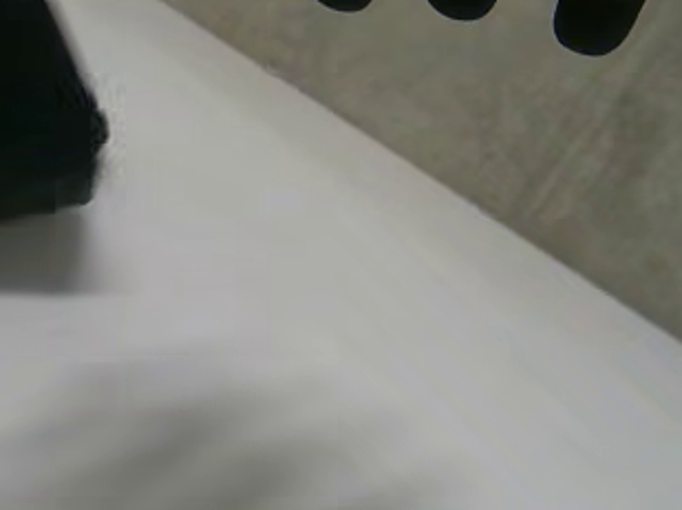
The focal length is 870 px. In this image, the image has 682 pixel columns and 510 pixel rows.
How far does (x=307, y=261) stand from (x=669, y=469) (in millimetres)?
179

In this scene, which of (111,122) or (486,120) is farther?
(486,120)

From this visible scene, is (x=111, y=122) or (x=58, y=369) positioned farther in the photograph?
(x=111, y=122)

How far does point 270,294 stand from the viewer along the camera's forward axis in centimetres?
34.9

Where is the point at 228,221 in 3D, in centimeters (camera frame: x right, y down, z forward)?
(-5.2, -1.5, 39.9)

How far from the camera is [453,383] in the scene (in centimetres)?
35.8

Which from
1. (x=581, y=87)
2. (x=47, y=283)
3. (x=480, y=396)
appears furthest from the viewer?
(x=581, y=87)

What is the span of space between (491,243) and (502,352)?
0.20m

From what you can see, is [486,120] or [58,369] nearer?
[58,369]

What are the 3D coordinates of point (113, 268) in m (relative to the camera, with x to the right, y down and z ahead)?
(-0.080, 0.005, 0.301)

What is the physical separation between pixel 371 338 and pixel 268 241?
0.07m

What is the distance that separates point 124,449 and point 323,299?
0.16 m

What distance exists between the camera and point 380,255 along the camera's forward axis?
465 mm

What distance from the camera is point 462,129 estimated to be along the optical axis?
0.71m

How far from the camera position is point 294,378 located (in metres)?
0.30

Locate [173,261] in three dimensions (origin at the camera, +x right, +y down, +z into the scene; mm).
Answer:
(-64, 3, 330)

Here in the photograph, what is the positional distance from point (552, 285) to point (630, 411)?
163 millimetres

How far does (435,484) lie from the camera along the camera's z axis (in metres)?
0.28

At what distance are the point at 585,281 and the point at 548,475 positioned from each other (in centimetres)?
35.1

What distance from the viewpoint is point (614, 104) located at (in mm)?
654

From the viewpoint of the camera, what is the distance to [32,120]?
25.9cm

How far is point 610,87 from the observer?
0.66 metres

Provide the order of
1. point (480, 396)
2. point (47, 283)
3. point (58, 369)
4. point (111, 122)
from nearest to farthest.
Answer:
1. point (58, 369)
2. point (47, 283)
3. point (480, 396)
4. point (111, 122)
